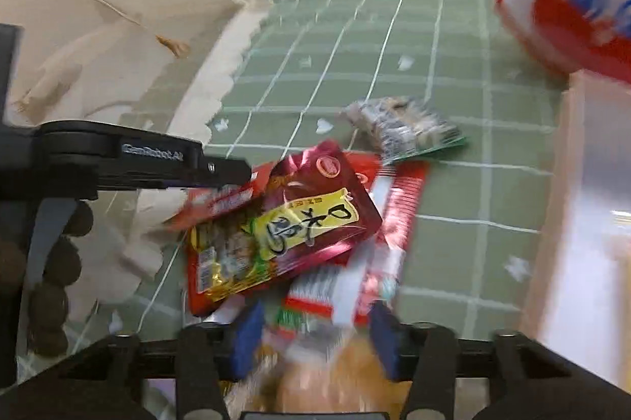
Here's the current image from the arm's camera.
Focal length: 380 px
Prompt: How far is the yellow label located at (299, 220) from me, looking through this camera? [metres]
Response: 0.210

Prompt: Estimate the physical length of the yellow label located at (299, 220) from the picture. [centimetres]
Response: 5.8

